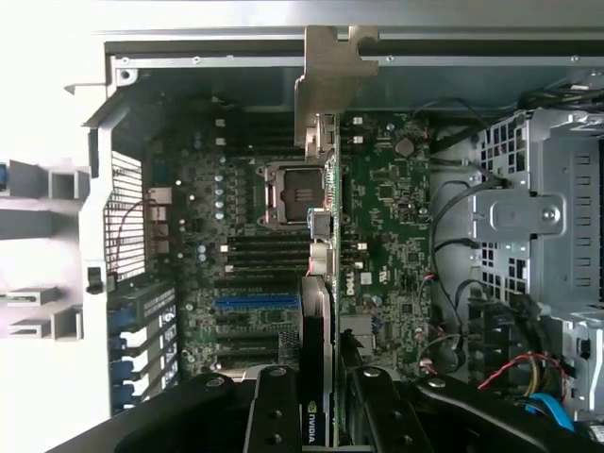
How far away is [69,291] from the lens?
1.387ft

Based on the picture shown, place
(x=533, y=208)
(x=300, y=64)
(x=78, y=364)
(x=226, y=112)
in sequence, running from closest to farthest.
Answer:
(x=300, y=64) < (x=533, y=208) < (x=226, y=112) < (x=78, y=364)

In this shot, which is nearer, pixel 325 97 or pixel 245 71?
pixel 325 97

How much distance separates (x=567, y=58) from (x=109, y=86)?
0.33 m

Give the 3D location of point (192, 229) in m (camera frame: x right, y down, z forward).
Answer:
(-0.118, -0.001, 0.401)

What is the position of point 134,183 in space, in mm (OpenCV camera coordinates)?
(-159, -45, 353)

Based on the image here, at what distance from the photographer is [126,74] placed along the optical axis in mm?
264

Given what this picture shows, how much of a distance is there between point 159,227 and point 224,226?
2.68 inches

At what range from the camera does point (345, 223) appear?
0.41 metres

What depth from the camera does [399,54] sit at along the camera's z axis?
26.5 centimetres

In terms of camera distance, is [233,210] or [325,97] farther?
[233,210]

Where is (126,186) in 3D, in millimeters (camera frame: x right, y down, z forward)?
(-157, -40, 334)

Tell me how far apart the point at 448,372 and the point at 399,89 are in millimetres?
309

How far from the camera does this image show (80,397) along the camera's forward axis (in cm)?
42.6

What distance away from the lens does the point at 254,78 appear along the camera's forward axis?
1.040ft

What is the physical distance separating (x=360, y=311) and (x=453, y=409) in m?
0.33

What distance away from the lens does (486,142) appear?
0.41 m

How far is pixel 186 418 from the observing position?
0.277 ft

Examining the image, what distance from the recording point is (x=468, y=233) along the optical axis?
0.43 meters

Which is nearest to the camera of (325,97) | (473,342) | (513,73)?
(325,97)

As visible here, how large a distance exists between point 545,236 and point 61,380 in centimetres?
53.9

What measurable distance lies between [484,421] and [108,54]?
0.30 metres

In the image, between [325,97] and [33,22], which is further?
[33,22]
